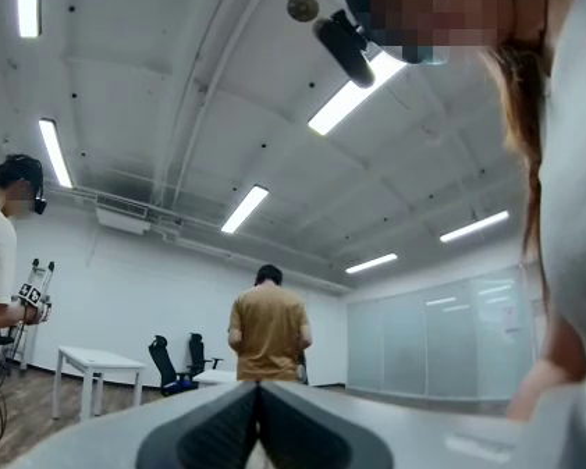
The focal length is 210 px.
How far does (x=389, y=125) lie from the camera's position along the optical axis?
8.108ft

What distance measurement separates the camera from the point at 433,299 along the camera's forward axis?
378.7cm

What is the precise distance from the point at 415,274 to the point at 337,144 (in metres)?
3.223

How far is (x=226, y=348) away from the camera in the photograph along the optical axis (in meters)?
3.128

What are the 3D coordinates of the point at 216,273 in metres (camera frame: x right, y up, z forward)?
(-1.382, -0.689, 3.591)

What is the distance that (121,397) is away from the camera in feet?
5.080

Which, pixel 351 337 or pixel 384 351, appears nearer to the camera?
pixel 384 351

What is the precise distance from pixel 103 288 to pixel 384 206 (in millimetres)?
4906

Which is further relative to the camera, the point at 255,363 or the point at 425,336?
the point at 425,336

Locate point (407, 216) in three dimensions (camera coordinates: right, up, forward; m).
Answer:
(2.101, 0.381, 3.859)

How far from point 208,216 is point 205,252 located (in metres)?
0.694

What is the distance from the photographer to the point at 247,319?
1079 mm

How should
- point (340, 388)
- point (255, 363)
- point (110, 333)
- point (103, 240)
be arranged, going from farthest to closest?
point (340, 388), point (103, 240), point (110, 333), point (255, 363)

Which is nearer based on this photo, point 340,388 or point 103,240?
point 103,240

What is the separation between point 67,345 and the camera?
5.300 ft

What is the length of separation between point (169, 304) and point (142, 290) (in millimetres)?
496

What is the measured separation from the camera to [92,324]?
1991 millimetres

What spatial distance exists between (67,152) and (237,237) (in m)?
3.158

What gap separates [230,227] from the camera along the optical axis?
9.585ft

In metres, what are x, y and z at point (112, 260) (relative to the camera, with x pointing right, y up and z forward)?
(-2.843, -0.303, 2.548)

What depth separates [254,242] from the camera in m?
4.150

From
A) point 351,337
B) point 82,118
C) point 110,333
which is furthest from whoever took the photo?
point 351,337

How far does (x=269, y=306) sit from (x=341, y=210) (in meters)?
3.110
